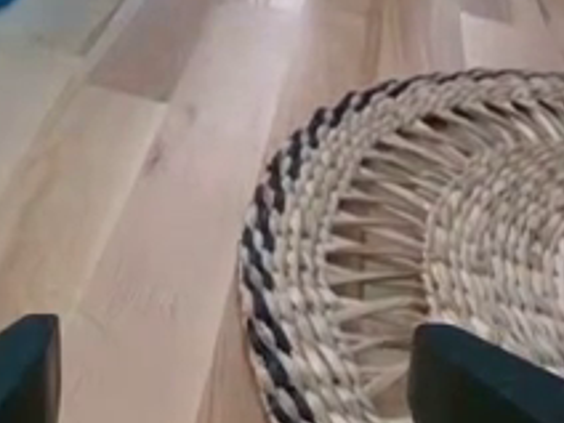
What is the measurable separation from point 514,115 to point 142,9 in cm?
18.9

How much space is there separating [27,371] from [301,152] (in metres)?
0.271

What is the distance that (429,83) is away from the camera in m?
0.422

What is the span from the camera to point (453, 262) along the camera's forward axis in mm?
316

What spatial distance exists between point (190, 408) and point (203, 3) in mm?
270

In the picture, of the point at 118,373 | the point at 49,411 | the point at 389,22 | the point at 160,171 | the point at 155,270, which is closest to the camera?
the point at 49,411

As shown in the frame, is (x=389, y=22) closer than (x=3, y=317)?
No

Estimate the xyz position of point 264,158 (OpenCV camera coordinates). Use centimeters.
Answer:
(-0.8, -2.2, 35.1)

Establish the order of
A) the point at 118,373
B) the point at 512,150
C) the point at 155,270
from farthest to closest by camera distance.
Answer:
the point at 512,150
the point at 155,270
the point at 118,373

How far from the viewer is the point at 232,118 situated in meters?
0.371

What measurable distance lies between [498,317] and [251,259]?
3.32 inches

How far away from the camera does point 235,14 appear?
17.75 inches

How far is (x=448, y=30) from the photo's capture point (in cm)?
48.8

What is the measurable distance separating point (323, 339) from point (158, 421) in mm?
59

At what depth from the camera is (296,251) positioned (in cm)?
30.0

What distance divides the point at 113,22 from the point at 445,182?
180 millimetres

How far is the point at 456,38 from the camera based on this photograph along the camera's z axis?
0.484 metres

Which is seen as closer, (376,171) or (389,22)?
(376,171)

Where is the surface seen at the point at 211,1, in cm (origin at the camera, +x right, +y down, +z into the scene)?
(-3.9, -11.2, 46.0)

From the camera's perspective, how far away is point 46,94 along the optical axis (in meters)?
0.353

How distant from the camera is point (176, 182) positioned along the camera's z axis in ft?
1.067

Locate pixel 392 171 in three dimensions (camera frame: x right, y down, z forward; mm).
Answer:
(43, -16, 355)

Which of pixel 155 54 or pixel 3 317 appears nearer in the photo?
pixel 3 317
